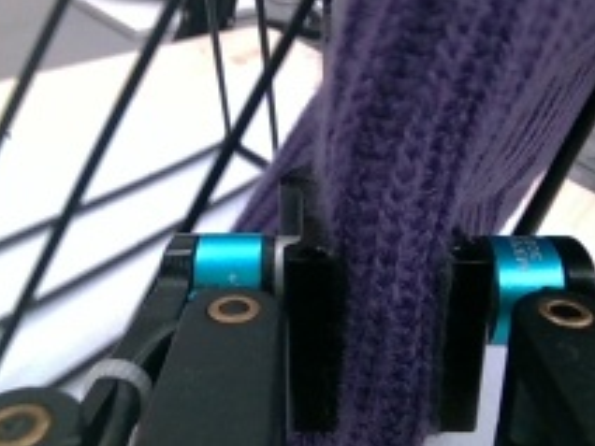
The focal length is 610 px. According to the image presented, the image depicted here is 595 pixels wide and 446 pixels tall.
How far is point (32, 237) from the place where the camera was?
236 millimetres

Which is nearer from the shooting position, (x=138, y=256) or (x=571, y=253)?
(x=571, y=253)

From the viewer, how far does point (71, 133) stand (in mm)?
300

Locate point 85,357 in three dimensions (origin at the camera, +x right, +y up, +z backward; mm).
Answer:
(-68, -43, -200)

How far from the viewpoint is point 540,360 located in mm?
65

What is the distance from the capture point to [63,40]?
5.876 ft

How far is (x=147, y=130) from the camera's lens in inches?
12.56

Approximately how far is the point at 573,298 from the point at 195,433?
0.049 metres

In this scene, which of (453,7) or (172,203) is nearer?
(453,7)

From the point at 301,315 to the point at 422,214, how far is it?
0.022m

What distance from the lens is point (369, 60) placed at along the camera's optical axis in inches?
3.16

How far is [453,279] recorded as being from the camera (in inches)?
3.38

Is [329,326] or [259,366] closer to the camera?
[259,366]

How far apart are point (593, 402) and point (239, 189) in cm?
24.9

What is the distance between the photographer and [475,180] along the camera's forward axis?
8.6 centimetres

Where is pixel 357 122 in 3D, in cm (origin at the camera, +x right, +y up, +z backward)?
(0.8, 1.4, -8.3)

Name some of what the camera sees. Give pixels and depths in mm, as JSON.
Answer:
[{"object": "purple knit", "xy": [388, 315], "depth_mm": 87}]
